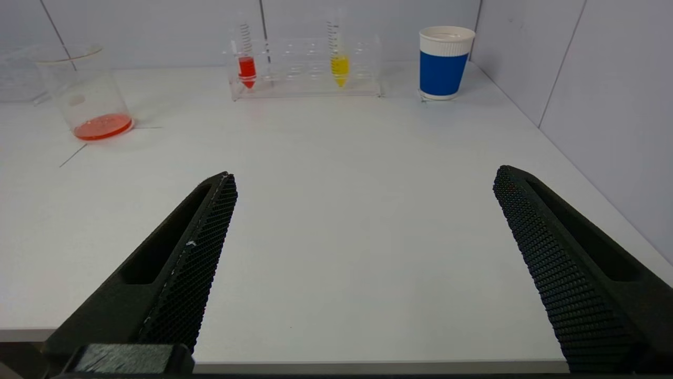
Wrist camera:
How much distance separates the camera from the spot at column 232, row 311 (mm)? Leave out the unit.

250

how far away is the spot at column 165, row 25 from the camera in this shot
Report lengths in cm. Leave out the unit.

64.3

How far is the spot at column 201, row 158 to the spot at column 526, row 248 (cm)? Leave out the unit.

38.6

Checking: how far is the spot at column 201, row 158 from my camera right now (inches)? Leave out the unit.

16.3

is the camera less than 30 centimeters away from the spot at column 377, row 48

no

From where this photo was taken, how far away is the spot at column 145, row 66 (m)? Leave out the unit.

0.693

